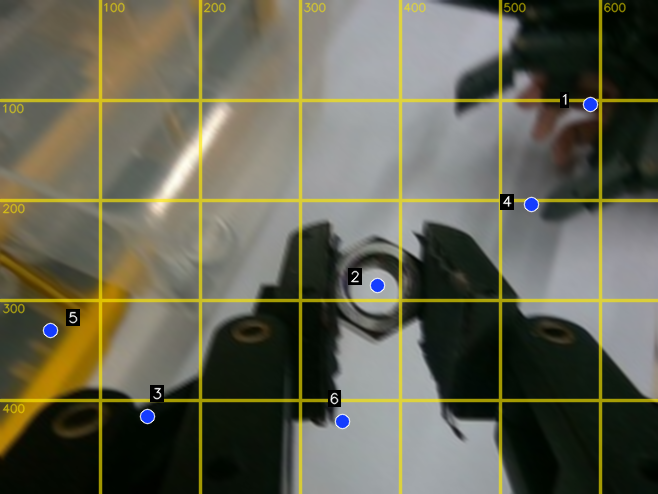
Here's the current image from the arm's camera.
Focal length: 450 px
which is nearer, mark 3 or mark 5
mark 3
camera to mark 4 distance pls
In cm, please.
32.2
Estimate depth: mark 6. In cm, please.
25.7
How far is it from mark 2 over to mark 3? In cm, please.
23.7
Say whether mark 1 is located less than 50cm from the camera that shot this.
Yes.
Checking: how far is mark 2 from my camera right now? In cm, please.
29.5
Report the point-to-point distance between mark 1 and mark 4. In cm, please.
7.6
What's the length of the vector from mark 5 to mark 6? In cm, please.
17.0
